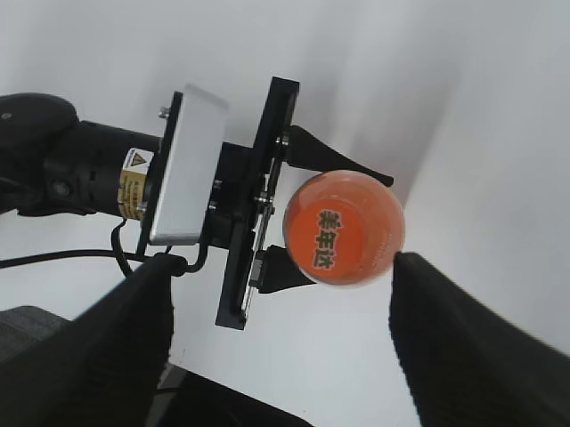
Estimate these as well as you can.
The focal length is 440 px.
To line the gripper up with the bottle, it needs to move 0.9 inches to the right.
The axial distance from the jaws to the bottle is 1.8 inches.
